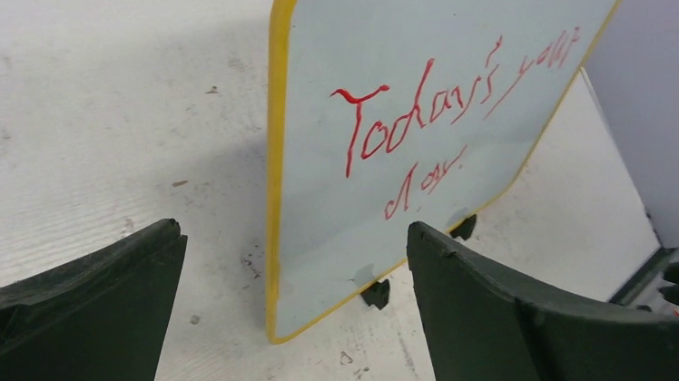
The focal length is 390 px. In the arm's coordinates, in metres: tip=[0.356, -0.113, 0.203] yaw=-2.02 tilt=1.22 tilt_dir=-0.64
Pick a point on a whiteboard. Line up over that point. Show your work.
Whiteboard: at (428, 52)
Where the gripper would land: (189, 264)
Error right in the picture: about 0.071 m
Error up in the picture: about 0.097 m
Picture right, in the arm's axes = (cos(yaw), sin(yaw)) = (cos(-2.02), sin(-2.02)) = (-0.434, -0.901)
Picture up, in the arm's axes = (-sin(yaw), cos(yaw)) = (0.901, -0.434)
Move = error right * picture right + error up * picture up = 0.071 * (-0.434, -0.901) + 0.097 * (0.901, -0.434) = (0.057, -0.106) m
New position = tip + move = (0.356, -0.113) + (0.057, -0.106) = (0.413, -0.219) m
Distance to move = sqrt(0.057^2 + (-0.106)^2) = 0.120 m
Lined up before moving (within 0.02 m)? 0.120 >= 0.02, so no
